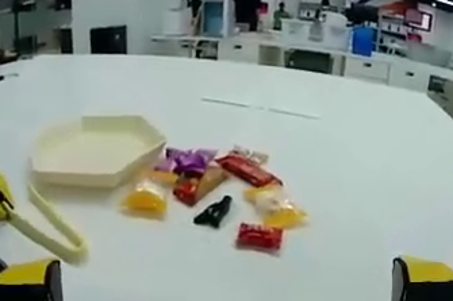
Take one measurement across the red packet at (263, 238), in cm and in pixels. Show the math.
Actual size: about 4.2 cm
Edges: (239, 235), (282, 241)
Size in pixels = sqrt((282 - 239)^2 + (241 - 235)^2) = 43 px
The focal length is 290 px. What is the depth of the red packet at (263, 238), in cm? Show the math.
Distance from the camera = focal length * actual size / size in pixels = 290 * 4.2 / 43 = 28.3 cm
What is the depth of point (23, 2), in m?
4.58
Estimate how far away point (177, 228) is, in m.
0.28
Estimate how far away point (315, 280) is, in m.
0.22
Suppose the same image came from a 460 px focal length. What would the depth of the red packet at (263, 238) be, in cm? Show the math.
Distance from the camera = focal length * actual size / size in pixels = 460 * 4.2 / 43 = 44.9 cm
